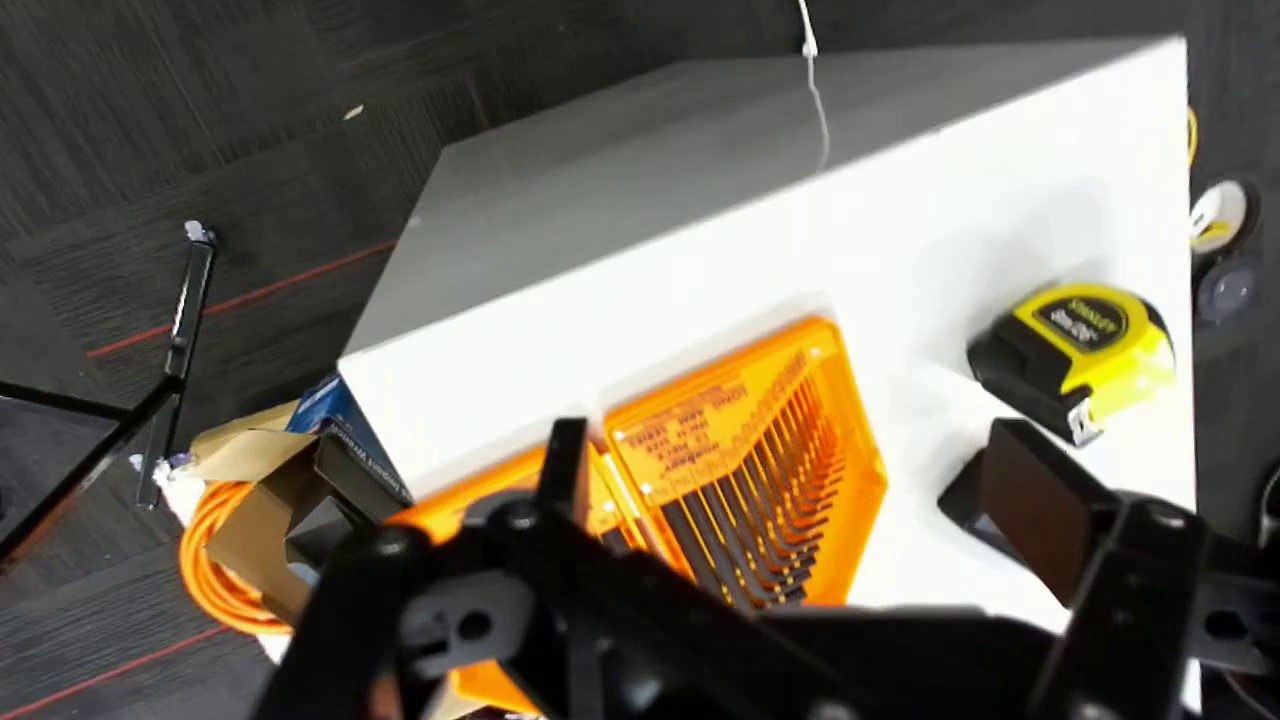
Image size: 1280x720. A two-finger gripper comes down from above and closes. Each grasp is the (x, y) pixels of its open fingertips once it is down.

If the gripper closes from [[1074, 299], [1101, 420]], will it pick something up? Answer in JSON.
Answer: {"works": true}

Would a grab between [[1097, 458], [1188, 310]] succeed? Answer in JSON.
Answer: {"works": false, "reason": "slips"}

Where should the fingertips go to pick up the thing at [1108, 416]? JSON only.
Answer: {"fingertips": [[1030, 429], [1130, 277]]}

